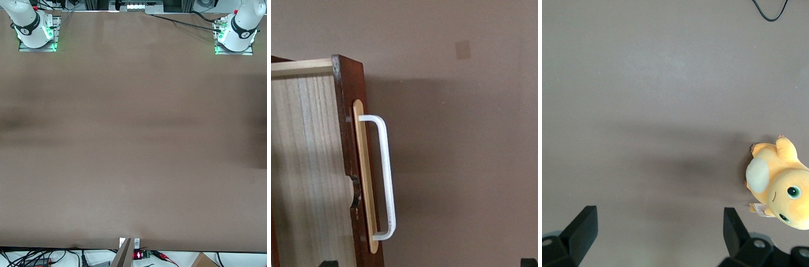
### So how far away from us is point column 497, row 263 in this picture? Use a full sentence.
Point column 497, row 263 appears at a camera distance of 53.6 cm.

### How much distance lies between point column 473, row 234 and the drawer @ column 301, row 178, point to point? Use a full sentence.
The distance from point column 473, row 234 to the drawer @ column 301, row 178 is 30.9 cm.

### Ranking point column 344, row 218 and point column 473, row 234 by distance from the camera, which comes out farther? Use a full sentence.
Of the two, point column 344, row 218 and point column 473, row 234, the farther is point column 473, row 234.

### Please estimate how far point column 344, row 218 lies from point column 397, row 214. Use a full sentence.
Measured point to point, point column 344, row 218 and point column 397, row 214 are 15.8 cm apart.

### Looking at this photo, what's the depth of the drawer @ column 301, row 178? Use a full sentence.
In this image, the depth of the drawer @ column 301, row 178 is roughly 43.3 cm.

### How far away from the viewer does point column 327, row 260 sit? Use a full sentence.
The camera sees point column 327, row 260 at a depth of 44.2 cm.

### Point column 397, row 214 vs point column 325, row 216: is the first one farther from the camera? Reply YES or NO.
YES

